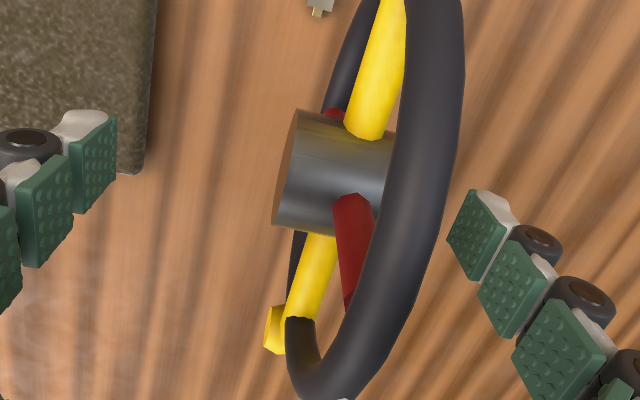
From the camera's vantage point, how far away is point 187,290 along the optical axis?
16.50 inches

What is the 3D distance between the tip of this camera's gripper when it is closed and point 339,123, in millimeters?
43

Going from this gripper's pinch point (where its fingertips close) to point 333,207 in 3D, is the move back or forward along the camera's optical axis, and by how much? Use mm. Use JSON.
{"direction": "forward", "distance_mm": 22}

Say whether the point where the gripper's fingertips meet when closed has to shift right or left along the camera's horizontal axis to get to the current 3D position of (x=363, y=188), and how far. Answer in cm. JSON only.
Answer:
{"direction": "right", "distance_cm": 2.5}

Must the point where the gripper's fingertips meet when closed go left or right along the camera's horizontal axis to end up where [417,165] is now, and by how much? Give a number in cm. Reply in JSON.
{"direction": "right", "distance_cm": 3.1}

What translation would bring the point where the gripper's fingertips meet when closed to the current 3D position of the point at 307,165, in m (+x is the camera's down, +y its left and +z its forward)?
(-0.007, -0.003, 0.018)

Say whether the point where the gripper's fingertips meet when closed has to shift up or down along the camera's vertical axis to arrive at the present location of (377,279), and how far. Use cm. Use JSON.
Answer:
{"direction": "down", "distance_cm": 2.6}

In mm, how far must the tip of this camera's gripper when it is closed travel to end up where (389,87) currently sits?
53

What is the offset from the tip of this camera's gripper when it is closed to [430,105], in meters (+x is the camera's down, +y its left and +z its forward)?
(-0.017, -0.034, -0.042)

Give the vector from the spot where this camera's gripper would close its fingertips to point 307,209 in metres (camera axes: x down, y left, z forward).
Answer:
(0.010, -0.003, 0.024)

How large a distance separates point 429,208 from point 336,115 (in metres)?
0.151

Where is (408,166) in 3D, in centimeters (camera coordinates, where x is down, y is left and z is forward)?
(-0.8, -2.1, 10.7)

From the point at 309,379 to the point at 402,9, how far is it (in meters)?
0.131

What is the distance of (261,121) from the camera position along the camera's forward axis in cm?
33.8

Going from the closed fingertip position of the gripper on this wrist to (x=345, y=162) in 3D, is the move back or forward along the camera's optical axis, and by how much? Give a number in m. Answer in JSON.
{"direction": "forward", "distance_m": 0.021}

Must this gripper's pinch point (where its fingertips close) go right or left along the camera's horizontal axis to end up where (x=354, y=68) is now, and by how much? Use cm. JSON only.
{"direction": "right", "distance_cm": 2.6}

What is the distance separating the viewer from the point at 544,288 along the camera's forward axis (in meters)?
0.117

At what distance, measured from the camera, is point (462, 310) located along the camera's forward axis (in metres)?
0.448

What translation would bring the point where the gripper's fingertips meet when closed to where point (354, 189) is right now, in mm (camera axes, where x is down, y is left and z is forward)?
(2, -21, 22)

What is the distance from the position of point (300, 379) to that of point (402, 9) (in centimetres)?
13.8
